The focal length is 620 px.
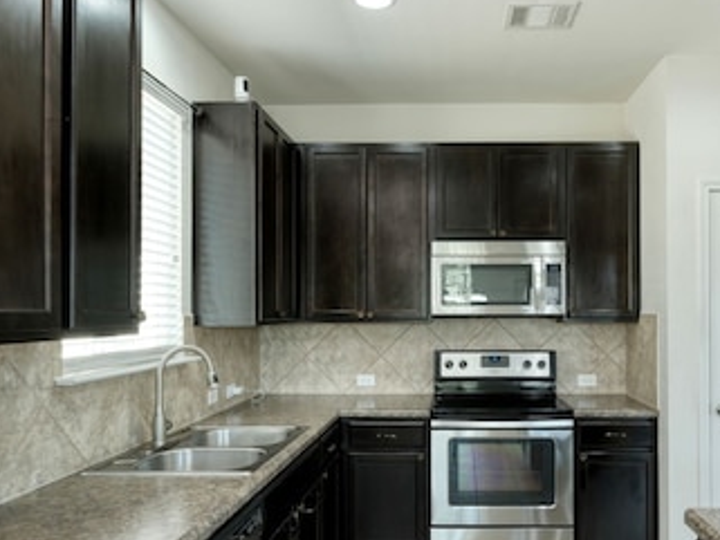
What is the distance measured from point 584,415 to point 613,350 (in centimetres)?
78

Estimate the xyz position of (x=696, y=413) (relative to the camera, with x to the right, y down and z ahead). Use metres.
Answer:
(1.79, 0.76, 3.03)

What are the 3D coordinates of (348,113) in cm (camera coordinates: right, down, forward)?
(-4, -103, 422)

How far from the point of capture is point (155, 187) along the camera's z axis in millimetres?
2933

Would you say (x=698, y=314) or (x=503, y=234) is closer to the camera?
(x=698, y=314)

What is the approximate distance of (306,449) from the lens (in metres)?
2.70

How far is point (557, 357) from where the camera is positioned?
3863 millimetres

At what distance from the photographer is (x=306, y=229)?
12.8ft

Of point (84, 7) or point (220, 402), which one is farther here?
point (220, 402)

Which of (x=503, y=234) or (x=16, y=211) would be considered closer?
(x=16, y=211)

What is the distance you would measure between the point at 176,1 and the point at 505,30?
1480 millimetres

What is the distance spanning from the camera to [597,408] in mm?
3315

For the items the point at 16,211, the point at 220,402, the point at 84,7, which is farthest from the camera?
the point at 220,402

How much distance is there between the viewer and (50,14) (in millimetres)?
1585

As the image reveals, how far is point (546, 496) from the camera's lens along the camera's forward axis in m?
3.24

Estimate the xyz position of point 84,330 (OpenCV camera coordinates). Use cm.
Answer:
(-67, 16, 165)

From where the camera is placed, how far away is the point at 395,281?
3.80 meters

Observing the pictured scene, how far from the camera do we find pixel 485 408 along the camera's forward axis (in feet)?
11.5

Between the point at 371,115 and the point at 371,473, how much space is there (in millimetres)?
2296

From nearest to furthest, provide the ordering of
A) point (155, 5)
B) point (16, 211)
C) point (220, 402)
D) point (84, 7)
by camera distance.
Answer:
point (16, 211) < point (84, 7) < point (155, 5) < point (220, 402)

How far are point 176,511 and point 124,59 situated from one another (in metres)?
1.27

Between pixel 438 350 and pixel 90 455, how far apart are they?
2.17m

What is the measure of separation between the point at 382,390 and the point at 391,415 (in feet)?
2.07
